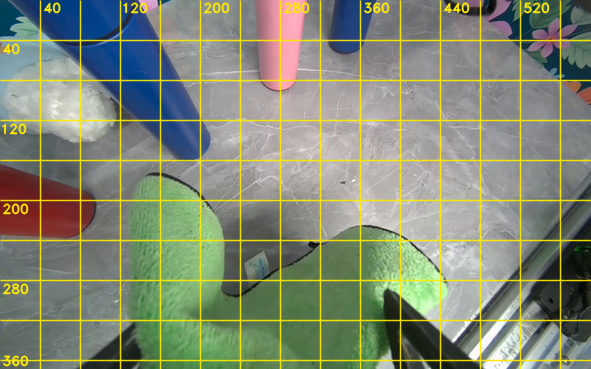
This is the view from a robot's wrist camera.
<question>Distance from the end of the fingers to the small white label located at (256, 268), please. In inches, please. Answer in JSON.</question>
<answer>{"answer_in": 7.8}</answer>
